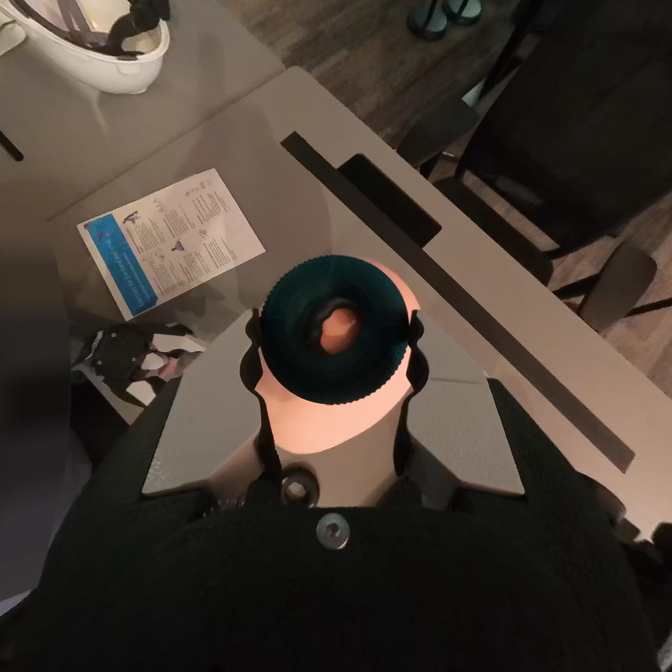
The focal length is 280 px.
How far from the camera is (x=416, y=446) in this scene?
0.069m

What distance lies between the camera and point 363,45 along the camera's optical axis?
1.613 metres

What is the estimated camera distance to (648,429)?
1.811ft

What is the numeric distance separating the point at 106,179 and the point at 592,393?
3.485ft

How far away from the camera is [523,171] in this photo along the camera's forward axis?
805mm

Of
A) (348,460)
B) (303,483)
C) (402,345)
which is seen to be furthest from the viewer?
(348,460)

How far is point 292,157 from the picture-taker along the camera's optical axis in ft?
2.006

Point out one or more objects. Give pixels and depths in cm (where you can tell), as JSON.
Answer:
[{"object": "pink rounded form", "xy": [327, 425], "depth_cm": 22.3}, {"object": "dark teal rubber ring", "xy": [291, 345]}, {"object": "white helmet-like shell", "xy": [98, 47], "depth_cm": 52.0}, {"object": "printed sheet", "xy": [170, 243], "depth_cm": 54.6}]

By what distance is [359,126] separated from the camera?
0.645m

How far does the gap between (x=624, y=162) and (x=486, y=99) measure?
1.300 meters

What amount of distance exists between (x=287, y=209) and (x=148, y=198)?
10.83 inches

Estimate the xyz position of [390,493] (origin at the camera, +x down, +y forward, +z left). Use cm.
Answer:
(27.1, 48.5, -9.4)

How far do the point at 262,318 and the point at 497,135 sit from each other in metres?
0.983

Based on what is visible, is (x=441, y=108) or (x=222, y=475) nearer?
(x=222, y=475)

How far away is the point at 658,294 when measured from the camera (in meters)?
1.449

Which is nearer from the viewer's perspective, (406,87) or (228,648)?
(228,648)

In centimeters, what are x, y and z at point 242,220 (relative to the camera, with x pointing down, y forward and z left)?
(-23.4, 57.0, 19.0)

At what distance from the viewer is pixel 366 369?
0.439ft
